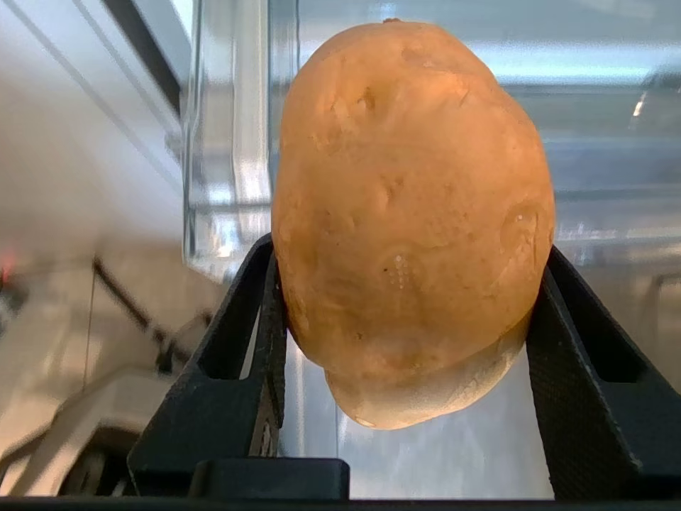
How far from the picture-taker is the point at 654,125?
0.455m

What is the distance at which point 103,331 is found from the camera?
3.941ft

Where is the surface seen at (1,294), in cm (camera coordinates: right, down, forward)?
(-86.8, 9.9, 121.3)

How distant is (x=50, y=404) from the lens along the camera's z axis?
1164 millimetres

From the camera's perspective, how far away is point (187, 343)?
1.182m

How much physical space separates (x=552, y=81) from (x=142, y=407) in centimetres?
86.2

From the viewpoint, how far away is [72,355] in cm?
119.1

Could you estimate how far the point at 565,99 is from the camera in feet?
1.499

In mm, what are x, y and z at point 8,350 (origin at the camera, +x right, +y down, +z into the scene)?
(-843, 241, 1199)

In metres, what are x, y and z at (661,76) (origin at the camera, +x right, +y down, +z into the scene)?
(0.336, -0.188, 0.459)

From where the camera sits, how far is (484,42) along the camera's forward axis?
1.382 feet

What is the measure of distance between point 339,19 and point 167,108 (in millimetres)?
234

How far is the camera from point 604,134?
453 millimetres

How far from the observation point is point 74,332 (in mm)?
1203
